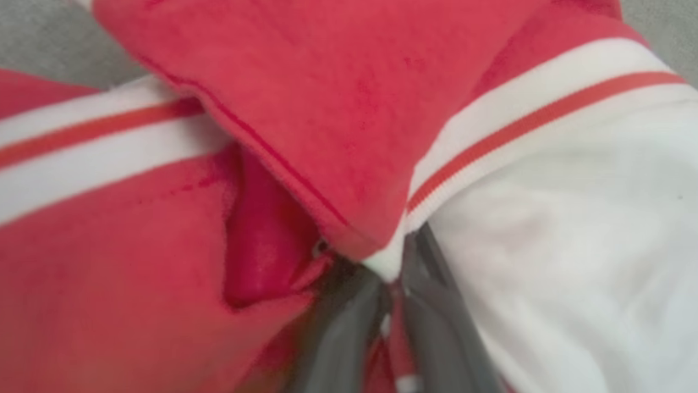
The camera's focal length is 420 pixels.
[INFO] distance camera to pixel (44, 9): 11.8cm.
[INFO] Euclidean distance pixel (695, 12) to pixel (30, 19): 26.4cm.
[INFO] farther object (pixel (695, 12) | pixel (24, 4)): Pixel (695, 12).
[INFO] distance between pixel (646, 5) and pixel (24, 4): 23.0cm.
[INFO] closer one (pixel (30, 19), pixel (646, 5)): Pixel (30, 19).
